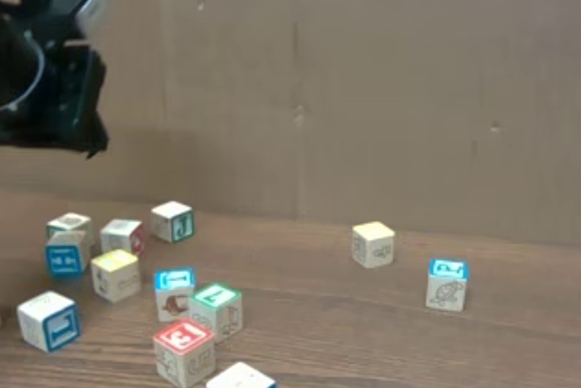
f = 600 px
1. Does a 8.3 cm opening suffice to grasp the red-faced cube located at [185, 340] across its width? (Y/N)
Y.
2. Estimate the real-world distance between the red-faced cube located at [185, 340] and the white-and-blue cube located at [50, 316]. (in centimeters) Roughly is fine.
11 cm.
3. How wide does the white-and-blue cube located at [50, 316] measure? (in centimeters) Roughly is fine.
4 cm.
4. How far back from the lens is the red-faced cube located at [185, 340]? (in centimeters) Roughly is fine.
40 cm.
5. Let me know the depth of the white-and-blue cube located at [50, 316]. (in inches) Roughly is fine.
17 in.
